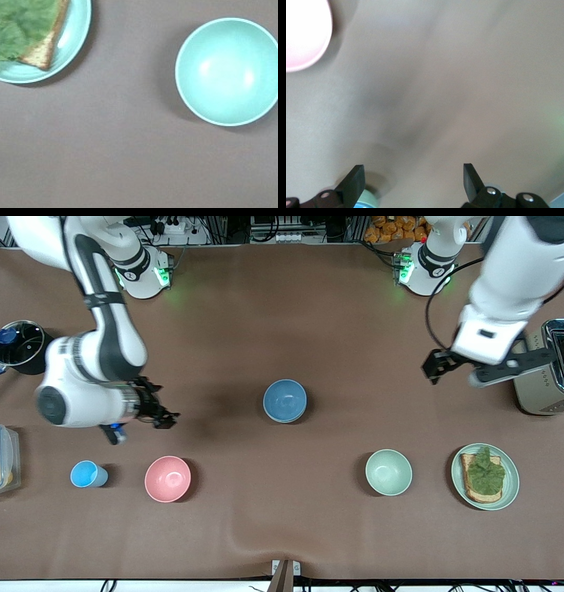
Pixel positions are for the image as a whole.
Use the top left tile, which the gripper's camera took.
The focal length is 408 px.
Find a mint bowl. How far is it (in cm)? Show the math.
Position in the image: (229, 70)
Edges: (230, 18), (230, 126)
Apparent span = 126 - 18 = 108 px
True span ≈ 13.7 cm
Depth = focal length × true span / apparent span = 408 × 13.7 / 108 = 51.8 cm
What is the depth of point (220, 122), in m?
0.516
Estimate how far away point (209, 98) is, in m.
0.547
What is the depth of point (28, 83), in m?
0.589
